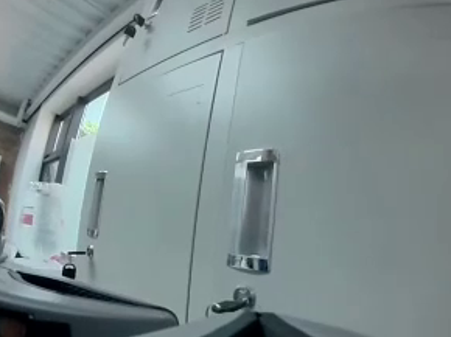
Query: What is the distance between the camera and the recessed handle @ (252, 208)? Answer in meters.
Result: Approximately 0.204 meters.
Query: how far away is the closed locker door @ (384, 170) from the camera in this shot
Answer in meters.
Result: Around 0.162 meters.
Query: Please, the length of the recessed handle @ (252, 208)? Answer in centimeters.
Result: It's 10.8 centimeters long.
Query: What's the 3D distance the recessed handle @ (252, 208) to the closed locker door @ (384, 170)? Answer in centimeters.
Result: roughly 11.2 centimeters
